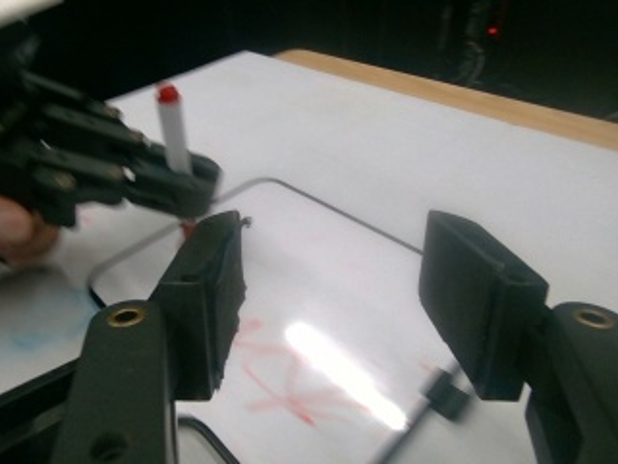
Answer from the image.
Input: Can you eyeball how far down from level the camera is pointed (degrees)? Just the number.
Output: 40
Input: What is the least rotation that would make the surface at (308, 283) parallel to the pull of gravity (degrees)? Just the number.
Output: 89
